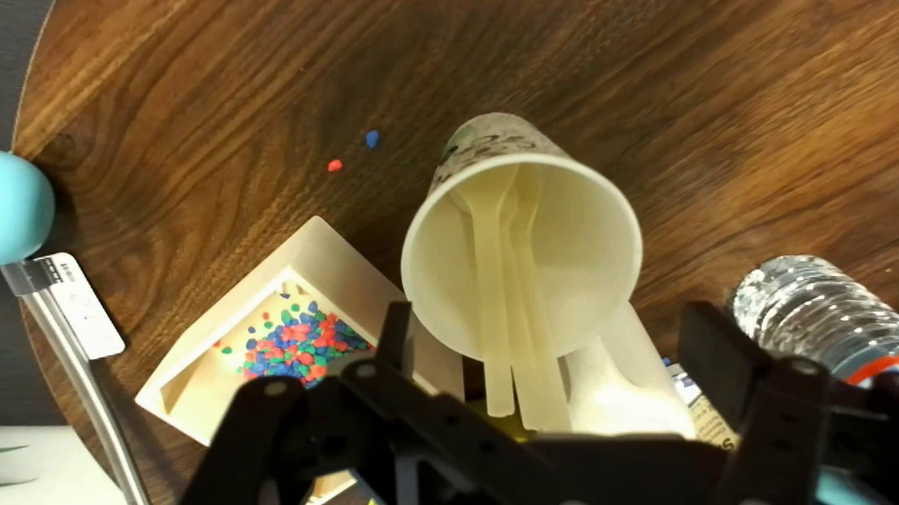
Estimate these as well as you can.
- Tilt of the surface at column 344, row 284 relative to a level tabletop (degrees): 89
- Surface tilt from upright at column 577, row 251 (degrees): 21
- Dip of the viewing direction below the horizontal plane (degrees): 61
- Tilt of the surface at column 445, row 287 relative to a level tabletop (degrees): 73
